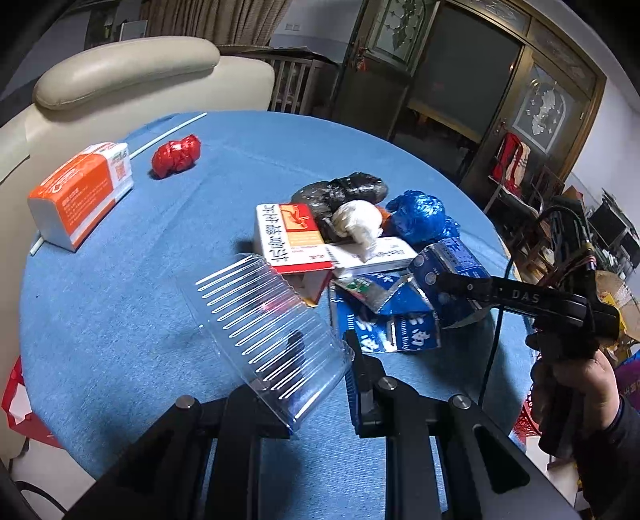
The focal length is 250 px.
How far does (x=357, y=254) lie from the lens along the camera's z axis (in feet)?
0.75

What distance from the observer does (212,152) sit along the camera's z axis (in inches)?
14.07

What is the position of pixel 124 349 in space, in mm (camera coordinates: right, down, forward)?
(-144, 55, 134)

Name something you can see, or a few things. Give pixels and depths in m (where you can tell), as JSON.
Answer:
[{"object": "cream sofa", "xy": [131, 76]}, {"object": "round blue table", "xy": [119, 281], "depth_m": 0.167}]

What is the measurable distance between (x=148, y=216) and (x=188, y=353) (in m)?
0.18

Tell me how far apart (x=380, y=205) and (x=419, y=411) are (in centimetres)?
31.8

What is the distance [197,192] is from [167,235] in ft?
0.28

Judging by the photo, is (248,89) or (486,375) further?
(248,89)

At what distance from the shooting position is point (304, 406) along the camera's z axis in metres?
0.07

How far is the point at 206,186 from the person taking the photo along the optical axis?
0.28m

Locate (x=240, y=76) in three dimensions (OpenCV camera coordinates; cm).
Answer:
(-25.9, -65.7, 58.5)

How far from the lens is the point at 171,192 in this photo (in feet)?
0.86

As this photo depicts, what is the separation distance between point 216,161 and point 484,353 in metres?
0.45

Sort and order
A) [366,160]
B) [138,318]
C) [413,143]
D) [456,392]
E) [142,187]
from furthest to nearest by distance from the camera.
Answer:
[413,143] > [366,160] > [142,187] > [456,392] > [138,318]

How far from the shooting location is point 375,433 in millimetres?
65

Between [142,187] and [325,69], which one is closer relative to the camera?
[142,187]

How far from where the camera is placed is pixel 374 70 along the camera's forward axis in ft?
4.57

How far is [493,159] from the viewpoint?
1.87 m
